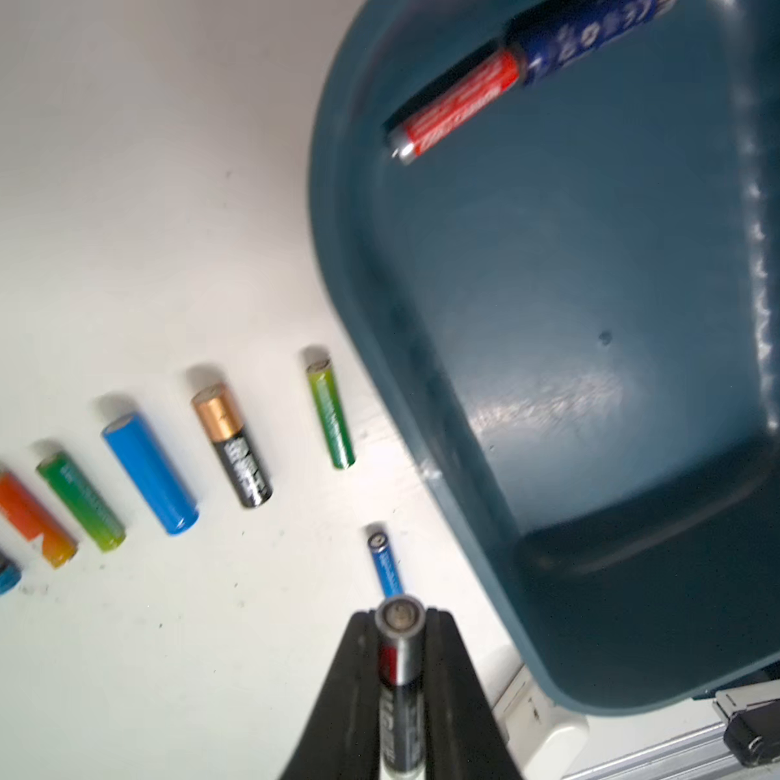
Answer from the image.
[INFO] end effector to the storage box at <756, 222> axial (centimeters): 11.6
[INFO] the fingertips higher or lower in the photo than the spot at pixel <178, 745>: higher
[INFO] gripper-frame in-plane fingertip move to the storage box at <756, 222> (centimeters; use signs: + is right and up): [+13.5, +6.4]
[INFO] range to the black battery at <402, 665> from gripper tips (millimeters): 14
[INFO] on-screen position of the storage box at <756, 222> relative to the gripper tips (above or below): above
